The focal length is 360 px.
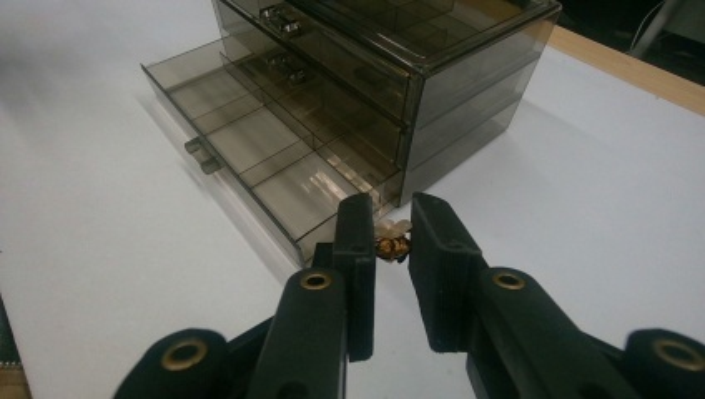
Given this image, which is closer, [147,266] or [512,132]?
[147,266]

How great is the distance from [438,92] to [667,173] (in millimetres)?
223

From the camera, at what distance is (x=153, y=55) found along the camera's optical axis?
366 mm

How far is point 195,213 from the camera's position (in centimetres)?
24.4

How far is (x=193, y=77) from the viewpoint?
330 millimetres

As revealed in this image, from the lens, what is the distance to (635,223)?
248mm

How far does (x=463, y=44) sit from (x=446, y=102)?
3.0 cm

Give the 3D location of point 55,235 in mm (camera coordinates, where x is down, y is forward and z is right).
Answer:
(23, 229, -190)

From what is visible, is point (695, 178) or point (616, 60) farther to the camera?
point (616, 60)

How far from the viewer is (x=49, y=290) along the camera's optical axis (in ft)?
0.676

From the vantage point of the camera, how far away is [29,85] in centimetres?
32.7

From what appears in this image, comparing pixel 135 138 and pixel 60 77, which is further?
pixel 60 77

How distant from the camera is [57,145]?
280 millimetres

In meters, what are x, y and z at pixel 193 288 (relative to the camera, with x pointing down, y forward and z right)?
(0.052, 0.211, -0.093)

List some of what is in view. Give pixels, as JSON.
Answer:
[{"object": "small gold-and-cream trinket", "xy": [393, 245]}]

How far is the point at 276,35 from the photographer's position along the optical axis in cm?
25.4

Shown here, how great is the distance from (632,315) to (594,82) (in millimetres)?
249

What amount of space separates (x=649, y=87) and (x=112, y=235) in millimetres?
514
